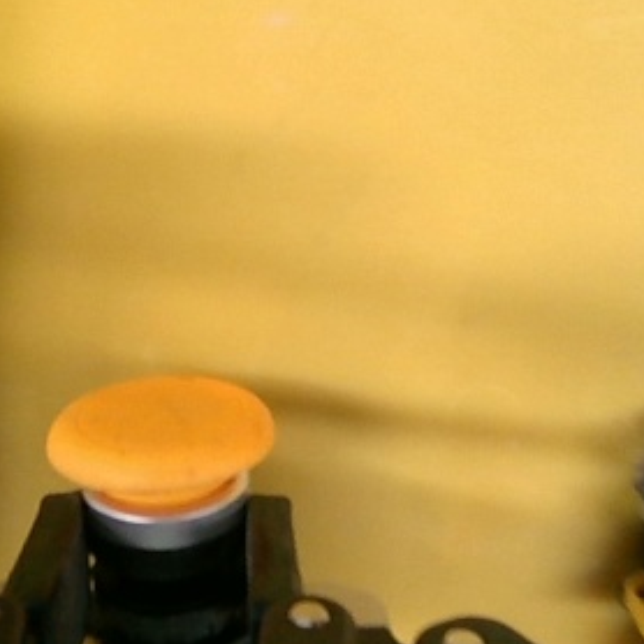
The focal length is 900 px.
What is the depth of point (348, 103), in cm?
16.6
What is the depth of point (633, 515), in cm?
18.3
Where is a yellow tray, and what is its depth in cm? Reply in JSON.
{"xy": [432, 33], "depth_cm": 16.2}
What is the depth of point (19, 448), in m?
0.19
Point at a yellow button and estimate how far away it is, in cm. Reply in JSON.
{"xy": [158, 462], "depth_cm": 14.6}
